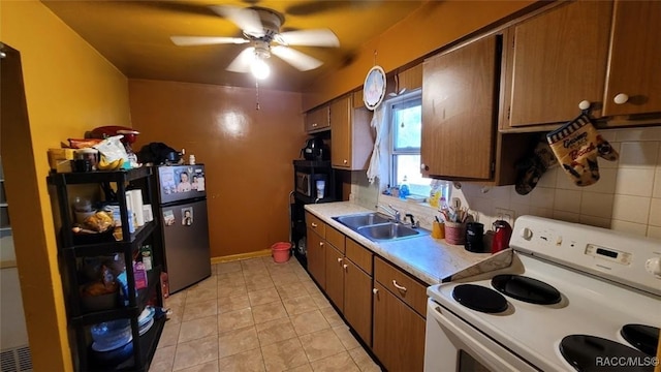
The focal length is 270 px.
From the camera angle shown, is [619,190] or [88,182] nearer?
[619,190]

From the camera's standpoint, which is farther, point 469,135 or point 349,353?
point 349,353

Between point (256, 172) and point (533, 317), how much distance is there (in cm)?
328

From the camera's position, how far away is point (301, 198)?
3512mm

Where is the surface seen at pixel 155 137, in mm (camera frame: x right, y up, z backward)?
(-2074, 569, -3166)

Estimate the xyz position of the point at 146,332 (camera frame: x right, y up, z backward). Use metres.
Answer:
(-1.40, -1.11, -2.03)

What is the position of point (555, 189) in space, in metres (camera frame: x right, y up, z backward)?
(1.08, -0.02, -1.28)

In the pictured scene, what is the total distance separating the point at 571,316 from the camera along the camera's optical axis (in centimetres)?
94

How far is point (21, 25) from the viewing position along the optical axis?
1.32 m

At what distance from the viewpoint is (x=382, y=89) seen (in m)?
1.95

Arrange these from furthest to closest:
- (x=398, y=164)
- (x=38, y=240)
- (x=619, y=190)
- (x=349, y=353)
(x=398, y=164), (x=349, y=353), (x=38, y=240), (x=619, y=190)

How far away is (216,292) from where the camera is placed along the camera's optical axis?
2.79 m

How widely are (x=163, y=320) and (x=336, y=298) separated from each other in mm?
1490

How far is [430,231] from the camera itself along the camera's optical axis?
196 cm

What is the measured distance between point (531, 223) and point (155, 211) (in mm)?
2983

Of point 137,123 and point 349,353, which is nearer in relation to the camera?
point 349,353

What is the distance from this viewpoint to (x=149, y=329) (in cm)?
207

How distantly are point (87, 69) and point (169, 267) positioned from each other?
187 cm

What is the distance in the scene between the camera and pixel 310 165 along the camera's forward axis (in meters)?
3.19

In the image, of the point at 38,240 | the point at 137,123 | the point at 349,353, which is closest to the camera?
the point at 38,240

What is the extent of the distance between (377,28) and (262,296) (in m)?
2.58

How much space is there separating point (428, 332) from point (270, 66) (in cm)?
252

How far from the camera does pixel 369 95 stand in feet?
6.92
